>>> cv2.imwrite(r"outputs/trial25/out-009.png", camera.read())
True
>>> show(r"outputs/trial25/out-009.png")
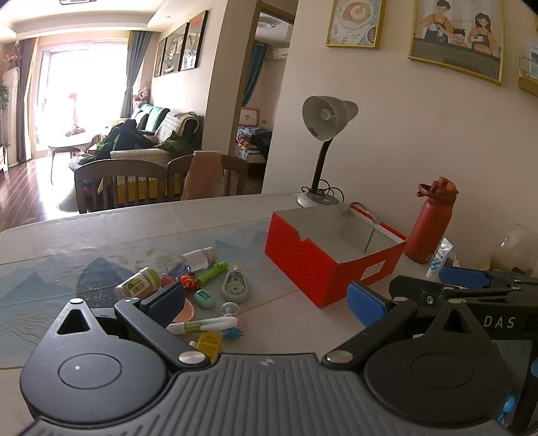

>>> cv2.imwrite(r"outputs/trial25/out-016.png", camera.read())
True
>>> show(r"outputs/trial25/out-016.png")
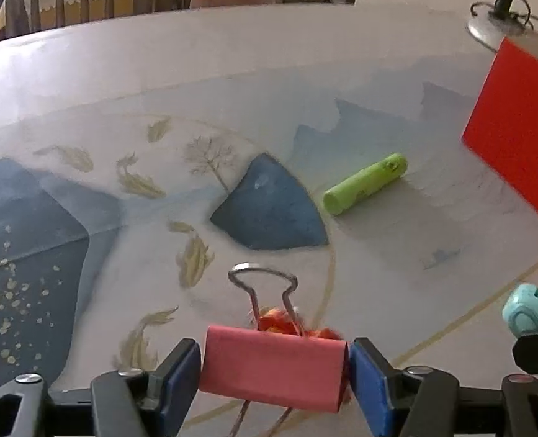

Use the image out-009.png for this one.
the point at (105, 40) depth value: 2.846 meters
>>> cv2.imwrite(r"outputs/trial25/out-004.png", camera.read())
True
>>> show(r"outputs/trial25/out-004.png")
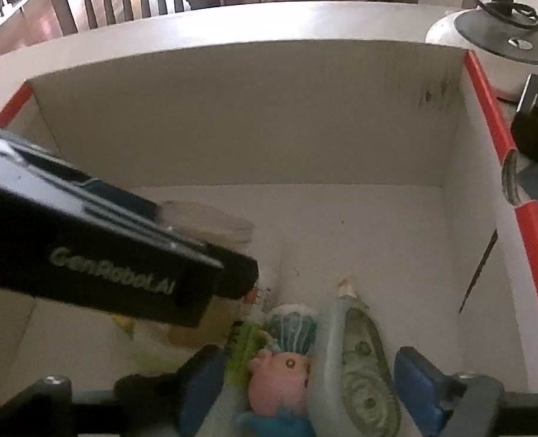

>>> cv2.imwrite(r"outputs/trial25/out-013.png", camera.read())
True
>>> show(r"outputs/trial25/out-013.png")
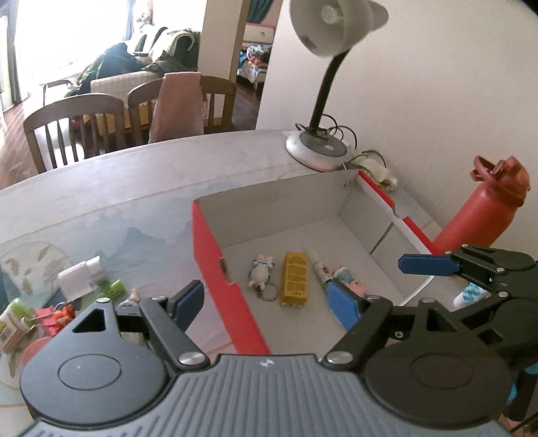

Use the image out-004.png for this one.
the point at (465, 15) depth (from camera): 0.405 meters
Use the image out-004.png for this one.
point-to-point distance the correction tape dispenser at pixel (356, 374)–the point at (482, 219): 0.092 meters
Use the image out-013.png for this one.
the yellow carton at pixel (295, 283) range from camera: 0.310 meters
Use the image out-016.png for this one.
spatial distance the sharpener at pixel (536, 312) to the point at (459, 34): 0.621 meters
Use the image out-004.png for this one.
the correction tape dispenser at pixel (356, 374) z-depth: 0.179 meters
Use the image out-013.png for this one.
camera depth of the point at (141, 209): 0.389 meters
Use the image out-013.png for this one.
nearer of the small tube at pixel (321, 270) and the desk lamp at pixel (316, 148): the small tube
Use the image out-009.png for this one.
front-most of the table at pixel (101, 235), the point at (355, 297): the point at (355, 297)
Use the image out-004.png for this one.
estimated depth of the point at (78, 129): 0.283 meters
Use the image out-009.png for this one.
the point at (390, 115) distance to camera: 0.843 meters
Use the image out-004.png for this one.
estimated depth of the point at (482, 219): 0.189 meters
